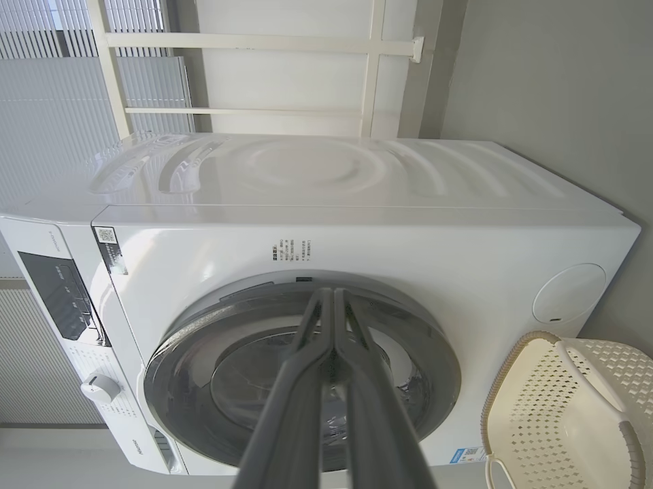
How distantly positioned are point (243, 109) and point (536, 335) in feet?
3.337

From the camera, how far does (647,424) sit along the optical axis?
0.302m

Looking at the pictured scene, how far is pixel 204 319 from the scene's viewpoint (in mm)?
388

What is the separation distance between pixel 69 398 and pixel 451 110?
2159 mm

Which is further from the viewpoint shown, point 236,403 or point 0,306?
point 0,306

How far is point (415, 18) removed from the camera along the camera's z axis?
0.992 meters

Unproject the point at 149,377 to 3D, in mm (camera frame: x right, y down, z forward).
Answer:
(-233, 175, 429)

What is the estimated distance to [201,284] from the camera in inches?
16.20

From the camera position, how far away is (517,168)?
55.4 cm

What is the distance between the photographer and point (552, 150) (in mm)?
572

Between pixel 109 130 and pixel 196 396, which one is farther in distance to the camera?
pixel 109 130

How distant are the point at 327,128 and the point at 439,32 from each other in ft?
1.392

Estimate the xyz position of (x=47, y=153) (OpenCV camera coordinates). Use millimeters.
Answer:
(-946, -308, 1081)

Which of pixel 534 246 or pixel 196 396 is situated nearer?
pixel 534 246

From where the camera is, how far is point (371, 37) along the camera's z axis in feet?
3.170

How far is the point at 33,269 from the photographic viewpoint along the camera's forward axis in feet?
1.296

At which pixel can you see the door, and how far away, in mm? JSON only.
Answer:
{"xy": [432, 360], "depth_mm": 436}

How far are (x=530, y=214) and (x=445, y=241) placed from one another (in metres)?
0.120
